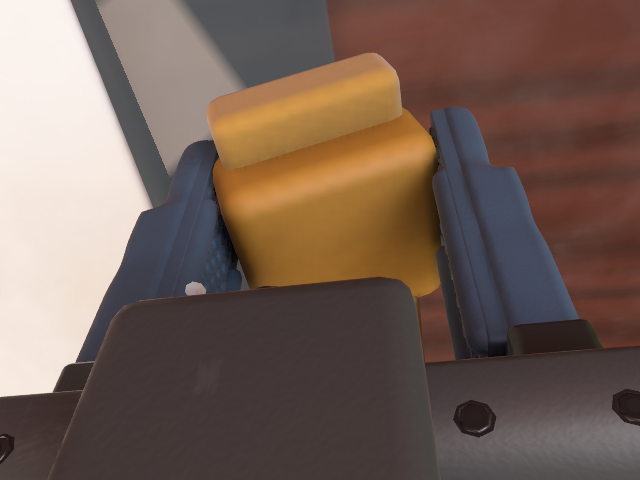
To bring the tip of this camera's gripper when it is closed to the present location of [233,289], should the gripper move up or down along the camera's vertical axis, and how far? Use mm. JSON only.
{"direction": "down", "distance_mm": 32}

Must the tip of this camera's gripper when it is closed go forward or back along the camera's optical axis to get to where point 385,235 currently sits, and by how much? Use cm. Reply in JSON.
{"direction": "back", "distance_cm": 1.8}

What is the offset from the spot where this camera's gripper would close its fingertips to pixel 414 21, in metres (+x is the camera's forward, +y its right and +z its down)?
(0.141, 0.046, -0.094)

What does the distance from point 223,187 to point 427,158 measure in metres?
0.046

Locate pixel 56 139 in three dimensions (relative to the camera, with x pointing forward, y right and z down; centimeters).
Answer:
(31.6, -14.5, -5.5)

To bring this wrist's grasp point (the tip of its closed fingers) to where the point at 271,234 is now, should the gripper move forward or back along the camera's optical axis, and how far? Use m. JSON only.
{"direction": "back", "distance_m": 0.028}

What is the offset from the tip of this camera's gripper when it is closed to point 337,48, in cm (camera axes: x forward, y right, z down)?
(15.2, 0.6, -8.4)

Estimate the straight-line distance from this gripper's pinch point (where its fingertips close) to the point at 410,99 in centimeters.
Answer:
18.7

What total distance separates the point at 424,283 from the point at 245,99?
6.7cm

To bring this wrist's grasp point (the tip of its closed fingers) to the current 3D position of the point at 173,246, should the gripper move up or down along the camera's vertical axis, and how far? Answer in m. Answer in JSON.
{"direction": "down", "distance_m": 0.021}

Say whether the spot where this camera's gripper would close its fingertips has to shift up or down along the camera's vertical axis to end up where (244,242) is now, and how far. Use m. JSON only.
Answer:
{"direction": "down", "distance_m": 0.020}

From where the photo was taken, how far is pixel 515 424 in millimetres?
65

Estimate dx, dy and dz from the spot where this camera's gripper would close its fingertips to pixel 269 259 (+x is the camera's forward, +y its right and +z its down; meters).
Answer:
(-0.024, -0.015, 0.024)

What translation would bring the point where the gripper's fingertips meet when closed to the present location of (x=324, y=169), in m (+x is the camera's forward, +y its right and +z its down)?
(-0.031, -0.002, 0.004)

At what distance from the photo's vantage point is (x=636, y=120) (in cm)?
33.2

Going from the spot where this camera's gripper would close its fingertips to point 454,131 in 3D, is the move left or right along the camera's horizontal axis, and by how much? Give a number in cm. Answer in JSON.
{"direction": "right", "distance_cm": 2.8}

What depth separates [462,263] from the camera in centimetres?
10.2

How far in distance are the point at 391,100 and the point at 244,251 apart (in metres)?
0.048

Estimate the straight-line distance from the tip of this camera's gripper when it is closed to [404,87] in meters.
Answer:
0.183

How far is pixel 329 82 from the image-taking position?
12.9 cm
